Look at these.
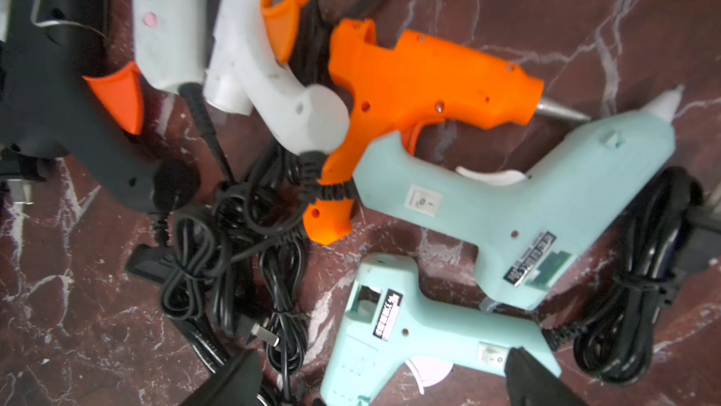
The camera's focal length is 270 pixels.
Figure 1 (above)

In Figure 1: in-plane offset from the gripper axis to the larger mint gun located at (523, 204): Right: 6.5 centimeters, then up: 3.4 centimeters.
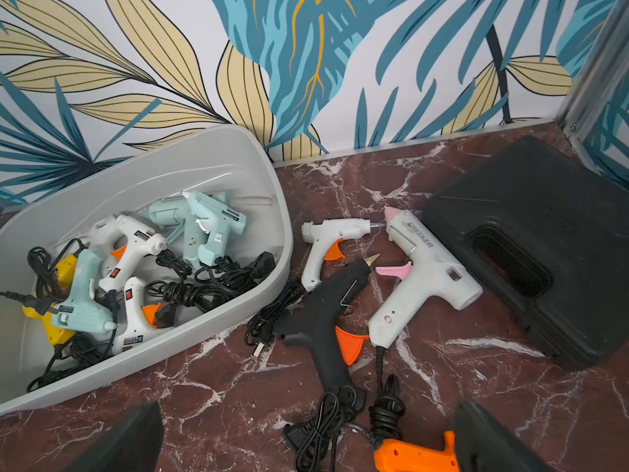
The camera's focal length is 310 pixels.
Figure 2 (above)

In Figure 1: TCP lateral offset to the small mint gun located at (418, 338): Right: 2.1 centimeters.
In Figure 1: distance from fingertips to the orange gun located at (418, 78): 11.5 centimeters.
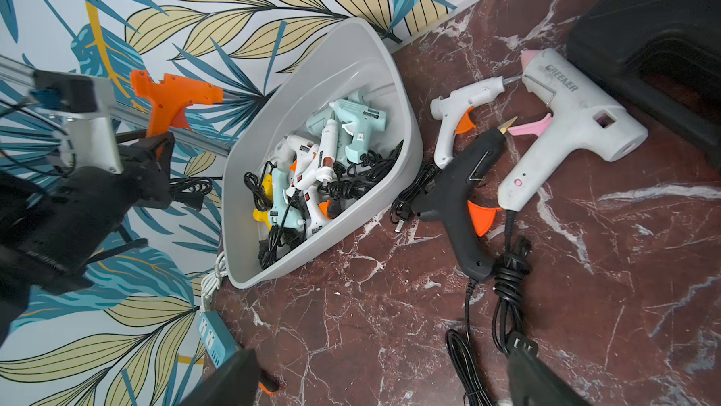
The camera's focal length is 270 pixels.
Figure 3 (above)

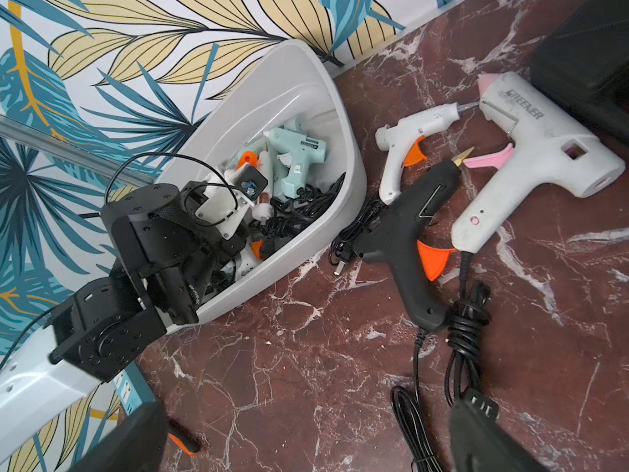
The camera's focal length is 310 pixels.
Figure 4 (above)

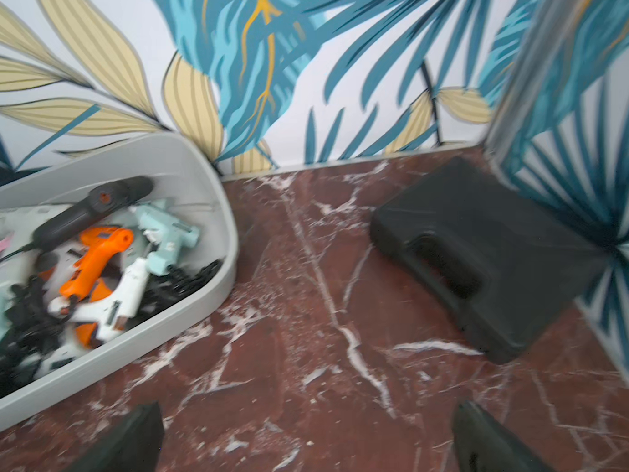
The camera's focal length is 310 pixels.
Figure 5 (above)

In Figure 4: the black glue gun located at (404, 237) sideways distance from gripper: Right: 11.3 centimeters.
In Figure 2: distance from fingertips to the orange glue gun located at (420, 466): 26.4 centimeters.
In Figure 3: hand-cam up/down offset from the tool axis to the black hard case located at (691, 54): Up: 9.4 centimeters.
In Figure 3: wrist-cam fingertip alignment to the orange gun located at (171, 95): Left: 28.9 centimeters, then up: 5.1 centimeters.
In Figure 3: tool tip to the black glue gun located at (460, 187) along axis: 26.6 centimeters.
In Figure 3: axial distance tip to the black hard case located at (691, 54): 20.2 centimeters.
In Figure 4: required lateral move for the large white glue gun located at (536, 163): Right.
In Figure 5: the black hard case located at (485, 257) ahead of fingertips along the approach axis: 27.2 centimeters.
